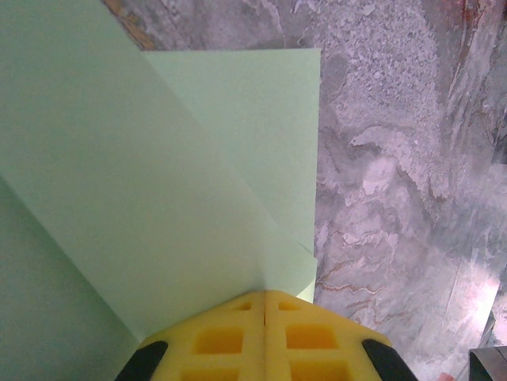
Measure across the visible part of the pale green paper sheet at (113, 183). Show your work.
Actual span: about 3.4 cm
Edge pixels: (52, 235), (197, 115)
Apparent span = sqrt((197 - 52)^2 + (235 - 115)^2) = 188 px
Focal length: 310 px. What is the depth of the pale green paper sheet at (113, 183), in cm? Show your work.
Distance from the camera = focal length * actual span / apparent span = 310 * 3.4 / 188 = 5.6 cm
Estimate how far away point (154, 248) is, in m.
0.065
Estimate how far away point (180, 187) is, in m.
0.064
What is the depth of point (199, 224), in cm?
7.0
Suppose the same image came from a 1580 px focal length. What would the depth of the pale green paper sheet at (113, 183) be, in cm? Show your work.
Distance from the camera = focal length * actual span / apparent span = 1580 * 3.4 / 188 = 28.6 cm
